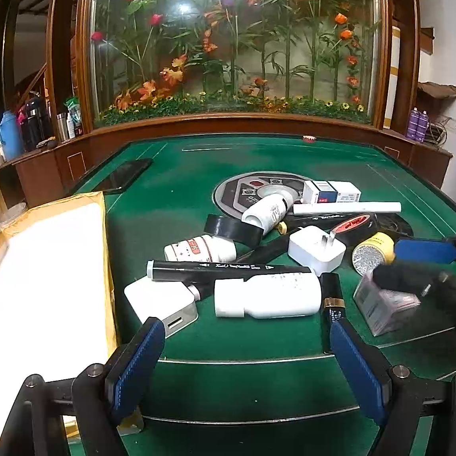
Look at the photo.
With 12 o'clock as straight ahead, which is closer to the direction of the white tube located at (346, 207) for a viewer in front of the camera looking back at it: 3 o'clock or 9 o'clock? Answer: 9 o'clock
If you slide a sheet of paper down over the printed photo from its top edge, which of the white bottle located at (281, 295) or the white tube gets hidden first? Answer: The white tube
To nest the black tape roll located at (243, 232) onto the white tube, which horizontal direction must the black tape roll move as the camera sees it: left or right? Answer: Right
